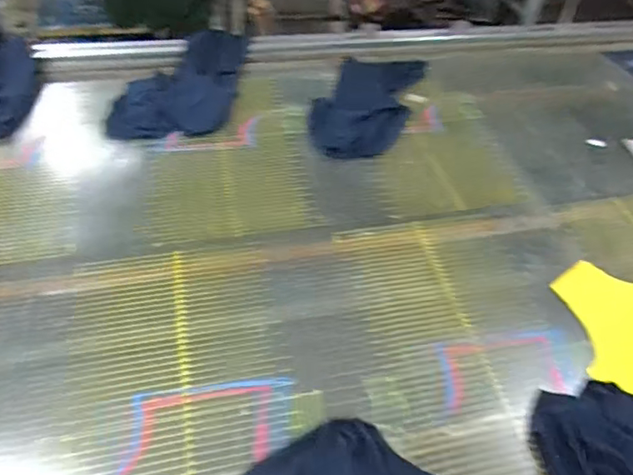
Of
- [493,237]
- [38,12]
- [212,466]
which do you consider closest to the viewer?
[212,466]

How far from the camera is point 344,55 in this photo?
53.15 inches

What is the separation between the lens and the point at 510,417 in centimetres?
68.1

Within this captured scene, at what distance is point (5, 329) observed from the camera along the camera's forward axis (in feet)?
2.457

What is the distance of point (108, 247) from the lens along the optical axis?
0.998 m

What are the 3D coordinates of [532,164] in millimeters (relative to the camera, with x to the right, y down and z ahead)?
(456, -154, 1143)

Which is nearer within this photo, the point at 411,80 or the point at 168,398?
the point at 168,398

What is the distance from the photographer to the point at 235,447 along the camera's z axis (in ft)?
2.102

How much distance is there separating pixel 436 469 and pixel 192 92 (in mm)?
912

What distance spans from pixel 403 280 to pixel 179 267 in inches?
13.44

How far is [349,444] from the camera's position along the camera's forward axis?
638mm

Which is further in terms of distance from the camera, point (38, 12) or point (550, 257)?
point (38, 12)

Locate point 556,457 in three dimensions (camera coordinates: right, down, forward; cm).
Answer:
(28.1, 25.8, 63.2)

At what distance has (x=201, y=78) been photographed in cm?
123.5

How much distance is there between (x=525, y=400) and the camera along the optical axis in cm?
69.5

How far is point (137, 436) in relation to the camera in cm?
64.9

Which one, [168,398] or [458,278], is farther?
[458,278]

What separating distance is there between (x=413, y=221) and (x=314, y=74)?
0.526m

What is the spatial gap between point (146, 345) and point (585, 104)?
1150 mm

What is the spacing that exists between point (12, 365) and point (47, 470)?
0.523 ft

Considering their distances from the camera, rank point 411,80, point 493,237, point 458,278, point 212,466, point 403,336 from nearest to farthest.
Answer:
point 212,466, point 403,336, point 458,278, point 493,237, point 411,80

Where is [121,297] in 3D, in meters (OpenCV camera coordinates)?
(-0.283, 0.088, 0.802)

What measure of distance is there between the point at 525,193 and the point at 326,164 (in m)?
0.382
